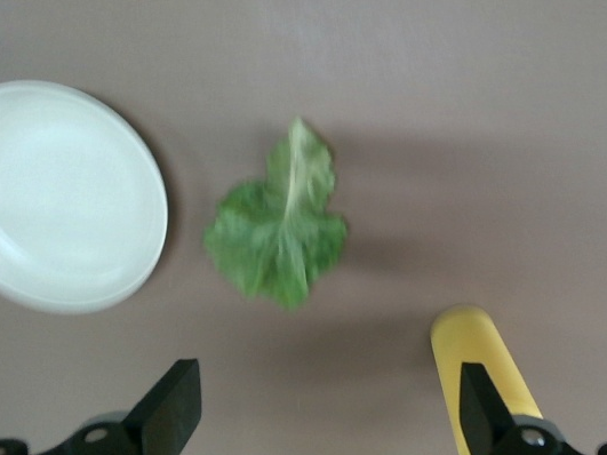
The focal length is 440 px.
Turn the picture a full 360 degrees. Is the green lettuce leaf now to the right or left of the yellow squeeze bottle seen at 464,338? Left
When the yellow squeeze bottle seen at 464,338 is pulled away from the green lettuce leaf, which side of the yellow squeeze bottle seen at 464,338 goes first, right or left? Right
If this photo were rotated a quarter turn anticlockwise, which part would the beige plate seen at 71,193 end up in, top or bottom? Bottom
